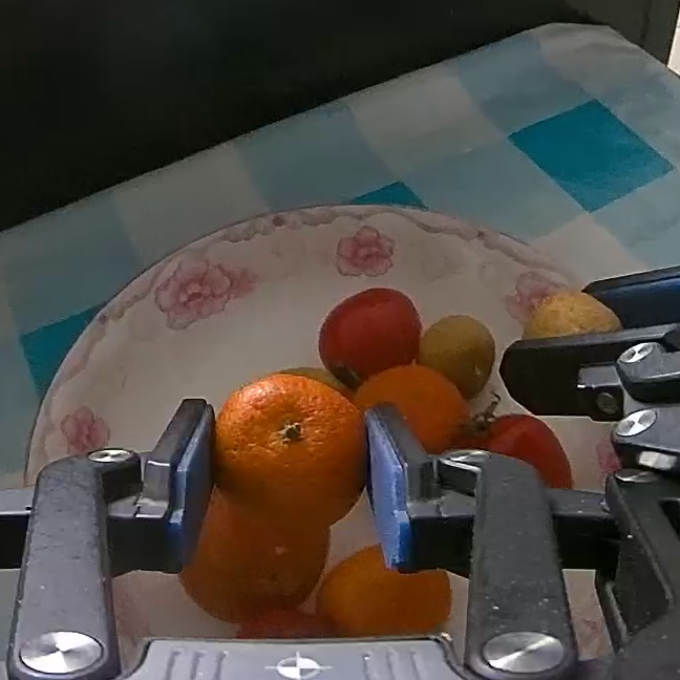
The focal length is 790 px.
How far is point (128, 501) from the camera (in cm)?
10.4
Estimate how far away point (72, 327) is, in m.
0.28
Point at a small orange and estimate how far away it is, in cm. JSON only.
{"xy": [365, 598], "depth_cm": 16.9}
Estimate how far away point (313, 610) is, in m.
0.17
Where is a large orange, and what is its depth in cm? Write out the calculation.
Pixel: (290, 457)
Opposite edges: (279, 518), (302, 377)
Apparent size = √((302 - 279)² + (518 - 377)²) = 143 px
Real size ≈ 2.5 cm
Distance = focal length · real size / apparent size = 790 · 2.5 / 143 = 13.8 cm
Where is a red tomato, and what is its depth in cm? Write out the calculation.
Pixel: (372, 334)
Opposite edges: (319, 356), (417, 313)
Apparent size = √((417 - 319)² + (356 - 313)²) = 107 px
Real size ≈ 3.2 cm
Distance = focal length · real size / apparent size = 790 · 3.2 / 107 = 23.6 cm
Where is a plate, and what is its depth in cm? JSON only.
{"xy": [232, 310], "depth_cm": 25.6}
